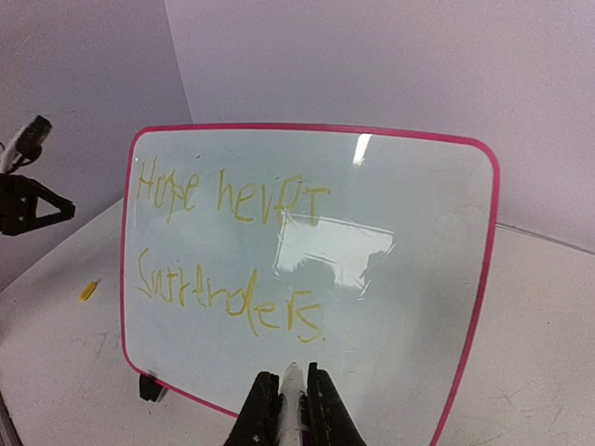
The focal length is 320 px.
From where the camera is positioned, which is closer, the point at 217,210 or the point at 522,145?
the point at 217,210

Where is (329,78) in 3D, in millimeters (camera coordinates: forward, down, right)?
(565, -277, 75)

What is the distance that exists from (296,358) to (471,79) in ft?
1.535

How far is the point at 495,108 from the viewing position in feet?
1.359

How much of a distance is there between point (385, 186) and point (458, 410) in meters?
0.256

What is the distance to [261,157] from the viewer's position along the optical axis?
26.2 cm

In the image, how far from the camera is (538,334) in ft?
1.028

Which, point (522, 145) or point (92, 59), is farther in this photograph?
point (92, 59)

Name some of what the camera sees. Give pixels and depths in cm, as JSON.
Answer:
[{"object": "marker", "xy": [293, 395], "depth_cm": 8.2}]

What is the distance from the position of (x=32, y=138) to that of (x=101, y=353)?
30.5 cm

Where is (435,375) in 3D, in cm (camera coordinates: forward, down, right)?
(22.1, 12.3, 11.7)

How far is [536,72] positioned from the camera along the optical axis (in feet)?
1.111

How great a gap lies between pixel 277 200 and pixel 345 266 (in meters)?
0.076

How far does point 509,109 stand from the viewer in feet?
1.310

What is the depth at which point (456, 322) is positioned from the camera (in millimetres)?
212

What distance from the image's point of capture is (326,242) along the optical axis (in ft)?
0.808

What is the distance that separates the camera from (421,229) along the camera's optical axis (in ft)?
0.725

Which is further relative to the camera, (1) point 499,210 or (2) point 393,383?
(1) point 499,210
